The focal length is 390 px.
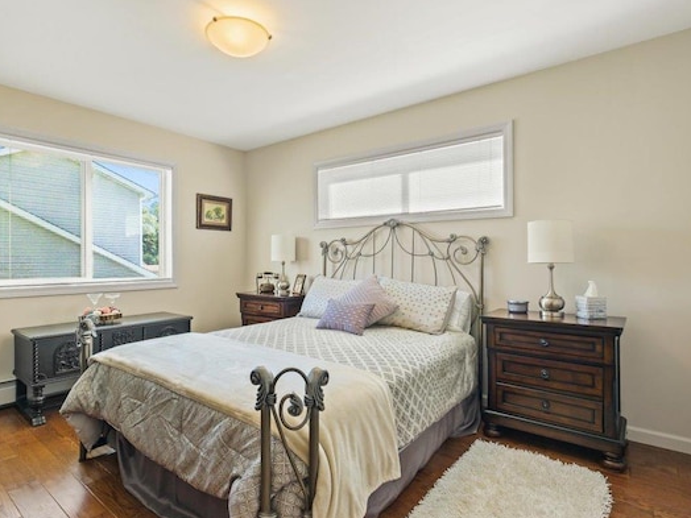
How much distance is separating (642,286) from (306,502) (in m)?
2.56

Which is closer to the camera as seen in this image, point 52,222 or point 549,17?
point 549,17

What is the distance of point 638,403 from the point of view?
2678mm

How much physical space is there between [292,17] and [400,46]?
0.77m

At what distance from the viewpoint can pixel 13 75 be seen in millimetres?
2870

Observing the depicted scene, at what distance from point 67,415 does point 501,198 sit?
333cm

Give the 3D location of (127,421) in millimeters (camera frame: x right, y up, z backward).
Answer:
(-1068, -791, -1836)

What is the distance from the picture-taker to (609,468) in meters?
2.30

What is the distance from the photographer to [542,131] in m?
3.01

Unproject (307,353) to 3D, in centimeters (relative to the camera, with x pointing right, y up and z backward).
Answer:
(-22, -55, -223)

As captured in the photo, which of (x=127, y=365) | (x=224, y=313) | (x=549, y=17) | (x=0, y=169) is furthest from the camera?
(x=224, y=313)

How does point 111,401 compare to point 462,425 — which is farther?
point 462,425

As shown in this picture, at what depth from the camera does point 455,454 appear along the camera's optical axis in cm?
247

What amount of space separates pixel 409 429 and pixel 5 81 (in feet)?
12.8

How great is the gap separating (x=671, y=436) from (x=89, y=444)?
11.8 feet

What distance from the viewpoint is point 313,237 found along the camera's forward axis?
4334 mm

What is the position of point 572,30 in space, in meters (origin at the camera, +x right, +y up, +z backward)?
(1.42, 1.44, -2.53)

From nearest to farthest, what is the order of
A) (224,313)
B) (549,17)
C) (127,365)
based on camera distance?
1. (127,365)
2. (549,17)
3. (224,313)

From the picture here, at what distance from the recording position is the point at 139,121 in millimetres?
3919

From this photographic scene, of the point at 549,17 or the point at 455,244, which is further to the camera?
the point at 455,244

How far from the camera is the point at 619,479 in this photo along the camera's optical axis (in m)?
2.22

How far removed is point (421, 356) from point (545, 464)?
3.05 feet

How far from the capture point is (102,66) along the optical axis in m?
2.78
